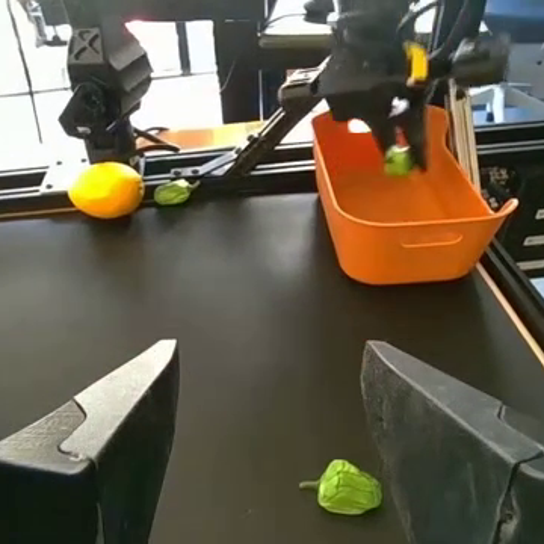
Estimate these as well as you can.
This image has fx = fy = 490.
**Question:** What is the Euclidean distance from the gripper fingertips to the lemon at (108, 188) in centimeters?
**Answer:** 42.7cm

**Question:** Depth to the green pepper at (349, 488), please. Report lengths in centimeters.
**Answer:** 28.2cm

**Question:** What's the along-axis gap between the gripper tips and the orange basket at (429, 239) in centimeters?
**Answer:** 27.3cm

**Question:** Looking at the gripper, is the orange basket at (429, 239) off to its left or its right?
**Answer:** Right

**Question:** The green pepper at (349, 488), left or right of the fingertips, and how much in centimeters?
**Answer:** Right 5.8cm

